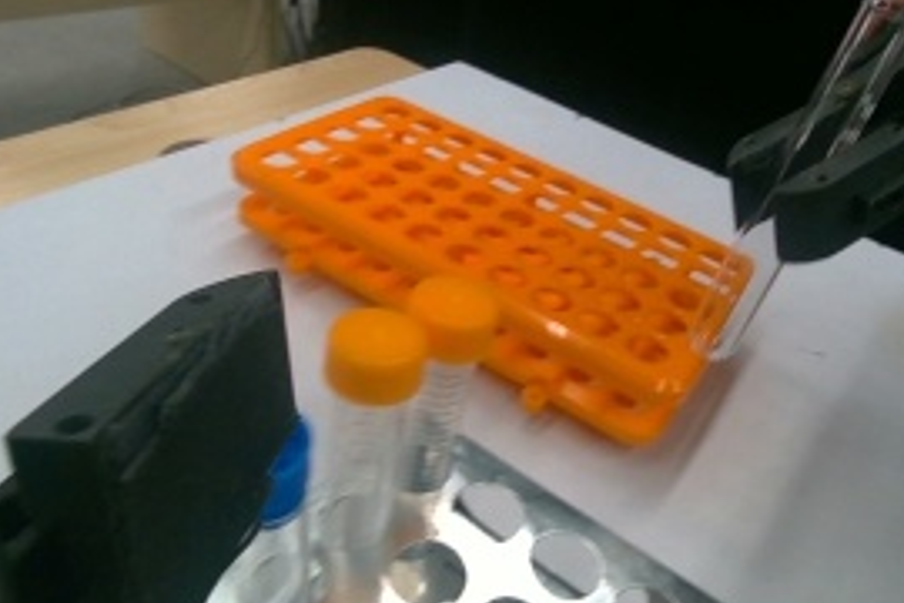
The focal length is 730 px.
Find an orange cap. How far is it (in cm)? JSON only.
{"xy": [373, 370], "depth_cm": 14.5}
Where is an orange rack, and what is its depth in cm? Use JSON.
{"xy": [393, 199], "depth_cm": 34.6}
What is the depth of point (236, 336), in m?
0.080
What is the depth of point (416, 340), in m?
0.152
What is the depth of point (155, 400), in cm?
6.9
